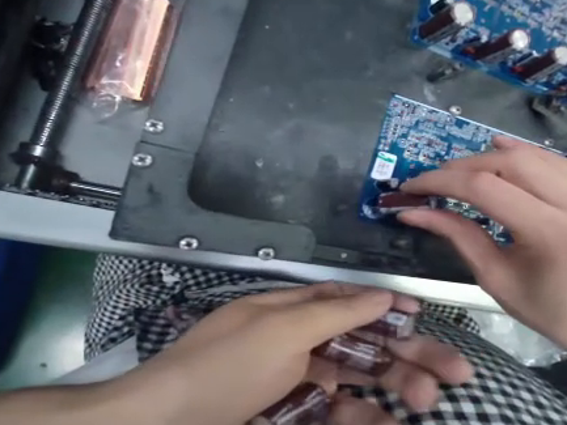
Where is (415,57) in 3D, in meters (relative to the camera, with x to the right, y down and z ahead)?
(0.075, -0.115, 0.225)

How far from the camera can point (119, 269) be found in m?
0.425

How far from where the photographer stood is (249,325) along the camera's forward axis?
14.1 cm

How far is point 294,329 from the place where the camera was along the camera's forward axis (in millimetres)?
143

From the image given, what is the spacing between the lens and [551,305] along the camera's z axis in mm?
152

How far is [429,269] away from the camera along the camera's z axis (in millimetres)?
229

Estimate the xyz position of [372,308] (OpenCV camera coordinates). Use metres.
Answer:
(0.038, 0.054, 0.168)

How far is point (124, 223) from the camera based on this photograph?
145 mm

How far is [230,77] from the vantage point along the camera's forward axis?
19.7 centimetres

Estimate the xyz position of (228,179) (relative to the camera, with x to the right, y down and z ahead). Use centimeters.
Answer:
(-2.4, -2.1, 19.7)

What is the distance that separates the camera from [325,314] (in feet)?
0.502

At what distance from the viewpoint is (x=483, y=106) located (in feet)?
0.799
